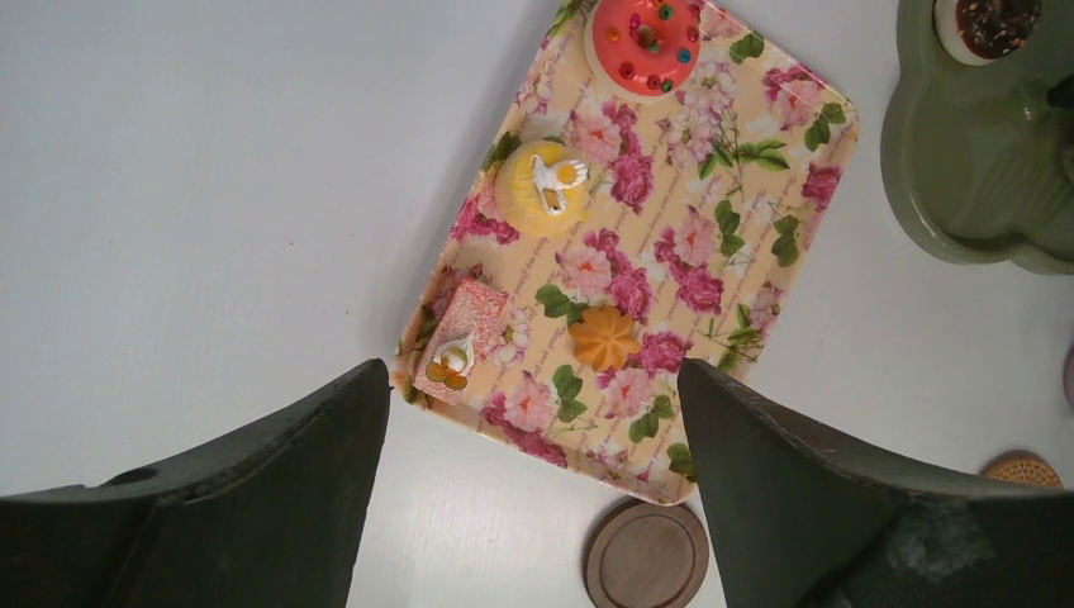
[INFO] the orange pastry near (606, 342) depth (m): 0.33
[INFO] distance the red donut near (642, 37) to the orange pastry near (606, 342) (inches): 7
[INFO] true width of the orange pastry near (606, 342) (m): 0.04
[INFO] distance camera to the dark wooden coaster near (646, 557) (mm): 363
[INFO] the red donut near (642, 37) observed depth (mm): 304
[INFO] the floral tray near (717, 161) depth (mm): 351
